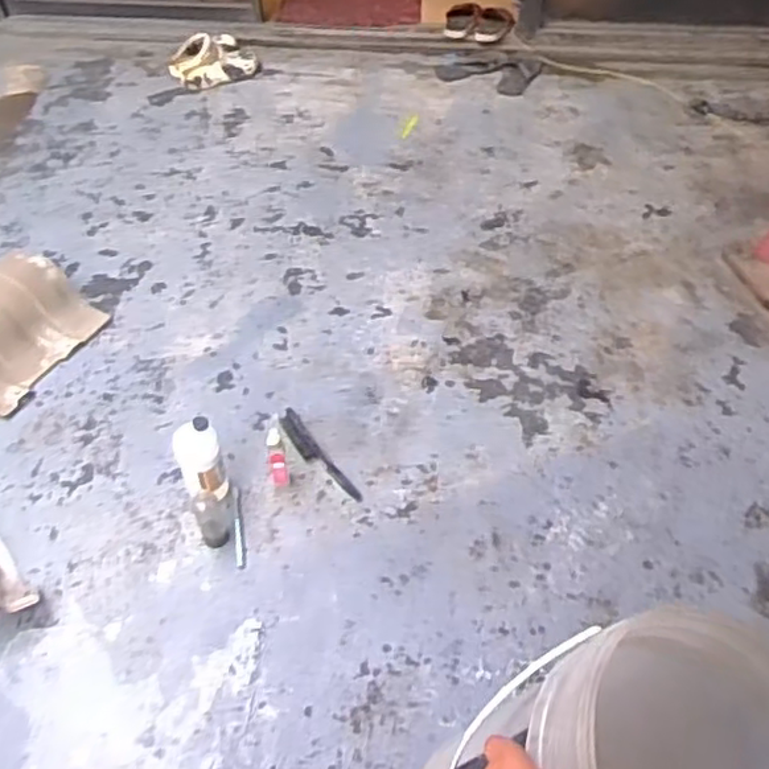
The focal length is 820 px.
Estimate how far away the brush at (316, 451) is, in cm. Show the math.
Opposite edges: (285, 409), (358, 502)
True span across the line of sight ≈ 25.6 cm
Span in the image = √((358 - 285)² + (502 - 409)²) = 118 px
Distance from the camera = focal length × true span / span in the image = 820 × 25.6 / 118 = 177.9 cm
